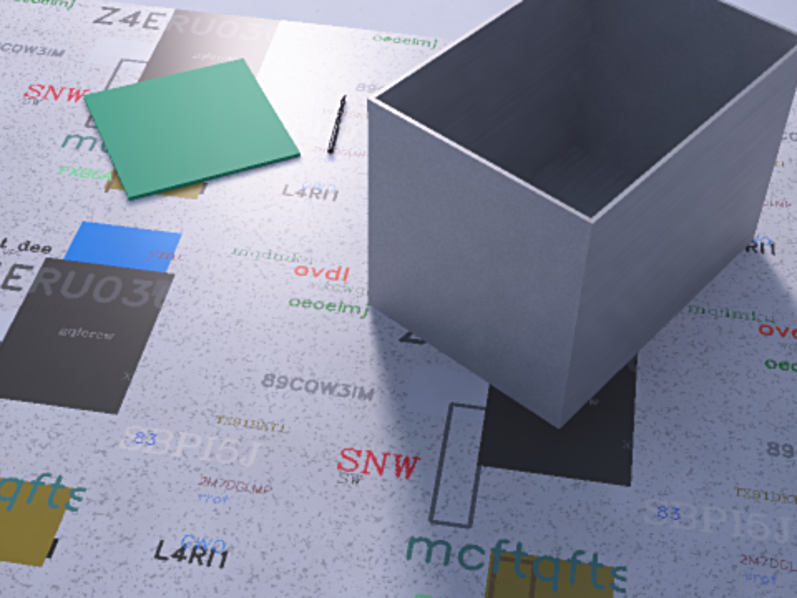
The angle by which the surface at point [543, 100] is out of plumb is 0 degrees.
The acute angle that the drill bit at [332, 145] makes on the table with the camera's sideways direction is 83 degrees.
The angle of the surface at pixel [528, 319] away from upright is 0 degrees.
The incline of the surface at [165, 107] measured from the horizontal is 0 degrees.
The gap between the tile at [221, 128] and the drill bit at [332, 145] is 1.6 centimetres.
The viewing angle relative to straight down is 45 degrees.
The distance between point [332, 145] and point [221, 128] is 7.0 centimetres.
